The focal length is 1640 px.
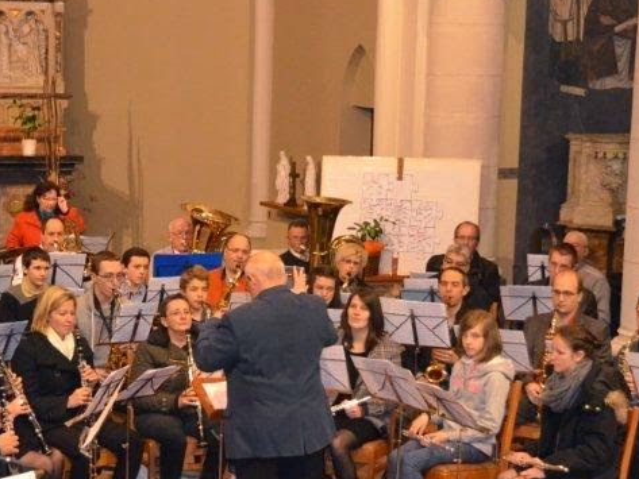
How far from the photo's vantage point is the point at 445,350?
32.2ft

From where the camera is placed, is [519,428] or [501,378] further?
[519,428]

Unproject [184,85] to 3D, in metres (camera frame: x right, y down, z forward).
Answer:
(-1.48, -1.68, 17.98)

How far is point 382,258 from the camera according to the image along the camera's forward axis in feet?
42.3

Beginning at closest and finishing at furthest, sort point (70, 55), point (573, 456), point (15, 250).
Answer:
point (573, 456) → point (15, 250) → point (70, 55)

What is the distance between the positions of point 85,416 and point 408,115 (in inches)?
261

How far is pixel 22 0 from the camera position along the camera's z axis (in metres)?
16.0

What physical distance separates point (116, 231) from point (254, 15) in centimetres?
277

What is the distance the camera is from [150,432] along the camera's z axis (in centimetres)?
887

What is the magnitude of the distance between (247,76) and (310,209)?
19.5ft

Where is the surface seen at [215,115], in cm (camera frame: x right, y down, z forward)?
(-114, -136, 1806)

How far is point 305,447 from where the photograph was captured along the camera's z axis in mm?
7679

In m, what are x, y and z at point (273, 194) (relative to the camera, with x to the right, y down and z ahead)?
(-0.50, -0.48, 17.81)

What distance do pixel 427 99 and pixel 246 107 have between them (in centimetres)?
459

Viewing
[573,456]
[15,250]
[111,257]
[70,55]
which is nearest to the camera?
[573,456]

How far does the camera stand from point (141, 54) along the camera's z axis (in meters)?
17.9

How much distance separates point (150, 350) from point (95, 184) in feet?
29.3

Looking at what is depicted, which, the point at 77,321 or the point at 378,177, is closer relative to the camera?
the point at 77,321

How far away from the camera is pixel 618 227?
15.2m

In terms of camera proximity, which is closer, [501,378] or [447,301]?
[501,378]

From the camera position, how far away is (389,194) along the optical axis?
42.1ft

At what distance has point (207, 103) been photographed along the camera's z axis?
18.0 metres

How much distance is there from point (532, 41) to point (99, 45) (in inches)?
194
